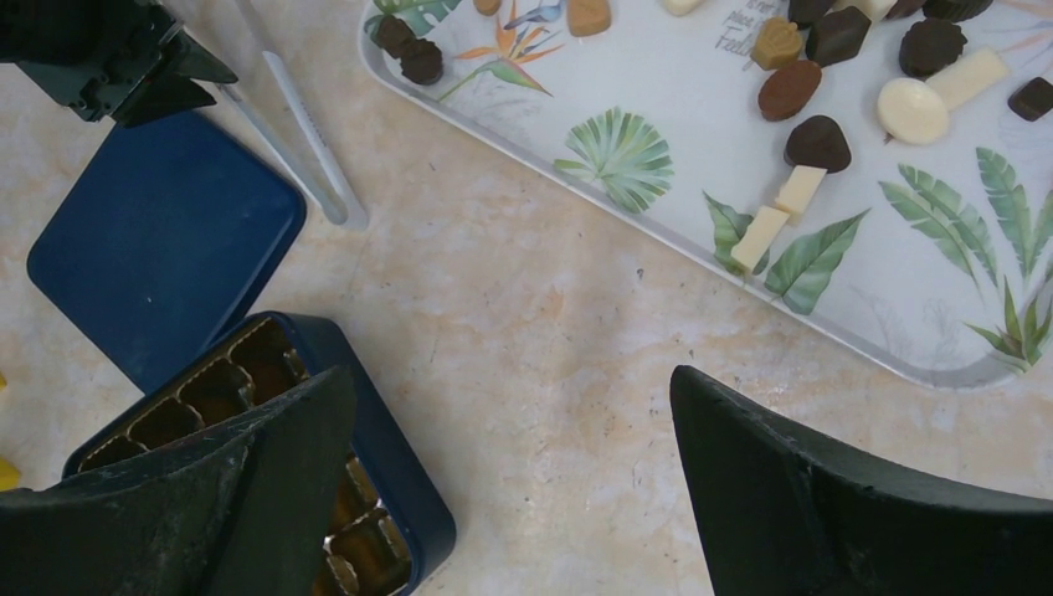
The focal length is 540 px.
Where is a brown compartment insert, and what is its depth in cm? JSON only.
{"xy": [217, 390], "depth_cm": 33.5}
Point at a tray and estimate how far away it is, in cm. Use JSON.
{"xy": [908, 267], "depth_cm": 29.3}
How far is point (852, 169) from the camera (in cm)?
30.3
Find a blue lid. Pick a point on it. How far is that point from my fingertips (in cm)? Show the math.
Where the fingertips would meet: pixel (512, 375), depth ≈ 14.9 cm
Blue lid: pixel (165, 239), depth ≈ 39.8 cm
Ahead = object depth - fingertip depth = 39.8 - 14.9 = 24.9 cm
Right of the fingertips ≈ -26.6 cm
Down from the fingertips ≈ -6.7 cm
Straight-line distance = √(ahead² + right² + down²) = √(24.9² + (-26.6)² + (-6.7)²) = 37.0 cm
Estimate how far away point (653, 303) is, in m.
0.325
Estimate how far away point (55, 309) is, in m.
0.423
